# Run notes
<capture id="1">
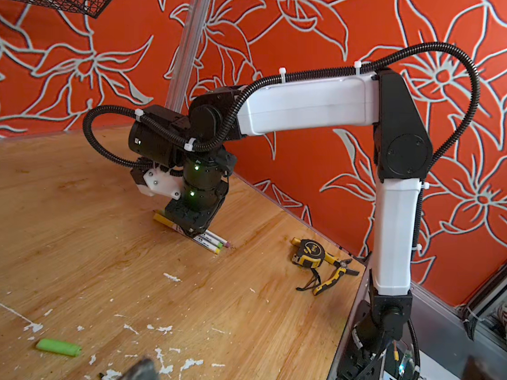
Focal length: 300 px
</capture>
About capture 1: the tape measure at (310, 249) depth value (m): 0.666
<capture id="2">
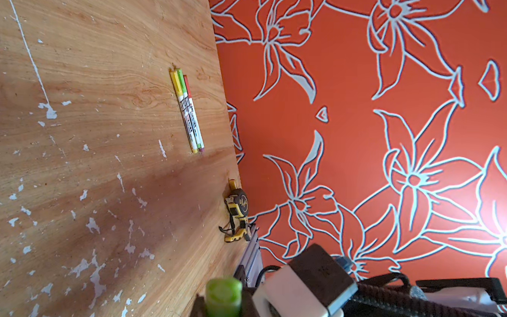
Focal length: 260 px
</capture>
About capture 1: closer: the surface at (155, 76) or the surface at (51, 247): surface at (51, 247)
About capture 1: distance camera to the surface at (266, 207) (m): 0.807
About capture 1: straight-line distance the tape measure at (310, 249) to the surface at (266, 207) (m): 0.187
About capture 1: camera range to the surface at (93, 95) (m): 0.800
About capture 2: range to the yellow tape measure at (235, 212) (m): 0.608
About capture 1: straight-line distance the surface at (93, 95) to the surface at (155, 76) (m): 0.178
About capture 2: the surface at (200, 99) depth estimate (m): 0.543
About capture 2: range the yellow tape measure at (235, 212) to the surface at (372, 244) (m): 0.441
